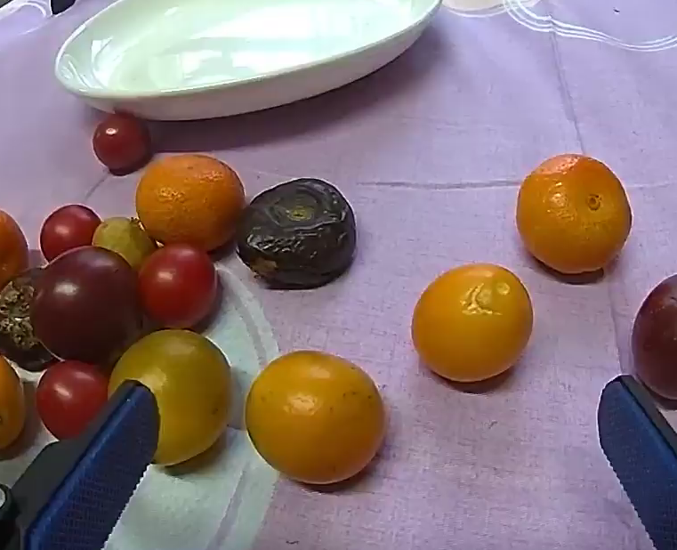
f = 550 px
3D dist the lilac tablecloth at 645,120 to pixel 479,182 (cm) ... 10.1
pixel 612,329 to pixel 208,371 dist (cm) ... 13.1
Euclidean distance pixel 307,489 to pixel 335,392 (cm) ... 3.8
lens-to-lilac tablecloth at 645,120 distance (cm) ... 23.8
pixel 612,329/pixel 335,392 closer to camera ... pixel 335,392
